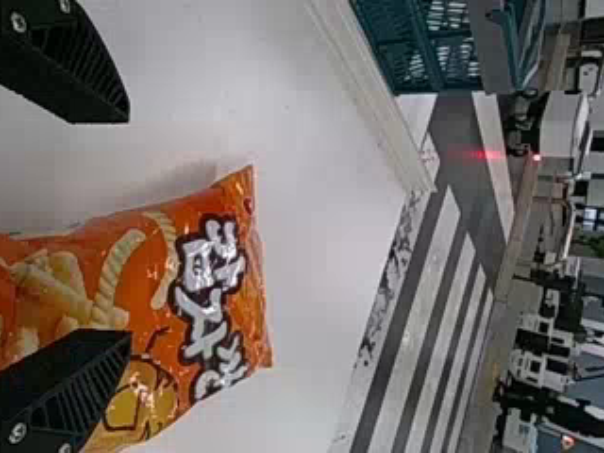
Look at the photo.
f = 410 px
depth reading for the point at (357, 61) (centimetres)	44.2
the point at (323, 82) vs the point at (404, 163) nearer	point at (323, 82)
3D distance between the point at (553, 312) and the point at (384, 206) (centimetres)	898.2
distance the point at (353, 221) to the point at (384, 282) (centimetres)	216.3
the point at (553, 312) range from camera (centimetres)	808.1
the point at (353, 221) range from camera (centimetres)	54.4
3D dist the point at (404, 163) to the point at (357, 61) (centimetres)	21.1
